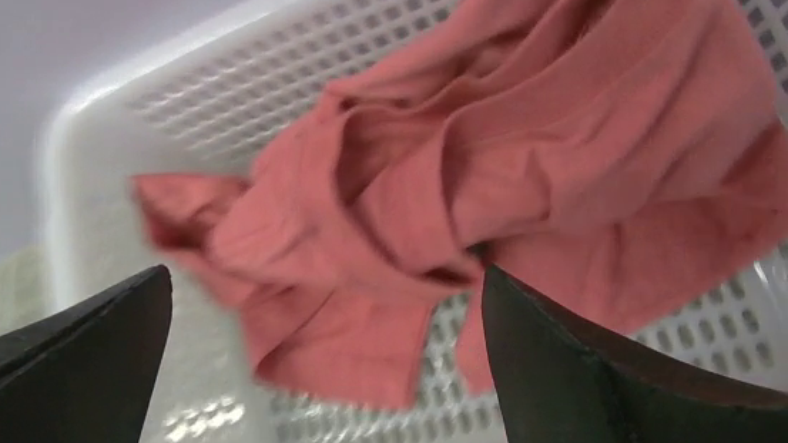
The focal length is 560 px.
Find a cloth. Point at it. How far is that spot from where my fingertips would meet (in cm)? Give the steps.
Where the fingertips would meet: at (323, 281), depth ≈ 14.9 cm
Cloth: at (580, 130), depth ≈ 20.4 cm
Forward = object depth − fingertip depth = 20.4 − 14.9 = 5.5 cm
Right of the fingertips ≈ 9.2 cm
Down from the fingertips ≈ -4.8 cm
Total distance = √(forward² + right² + down²) = √(5.5² + 9.2² + (-4.8)²) = 11.7 cm
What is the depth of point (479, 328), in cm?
28.9
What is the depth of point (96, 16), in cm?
22.9
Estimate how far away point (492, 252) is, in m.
0.282
